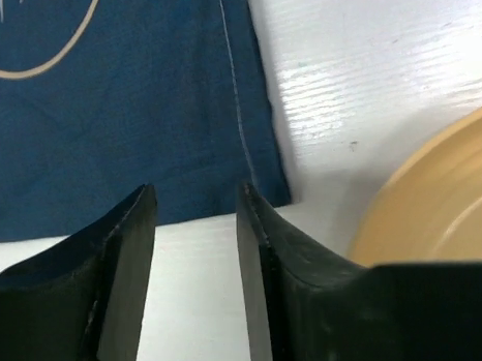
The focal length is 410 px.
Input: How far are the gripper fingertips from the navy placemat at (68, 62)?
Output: 15.8 cm
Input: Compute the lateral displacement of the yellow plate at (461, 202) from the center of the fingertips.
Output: 10.2 cm right
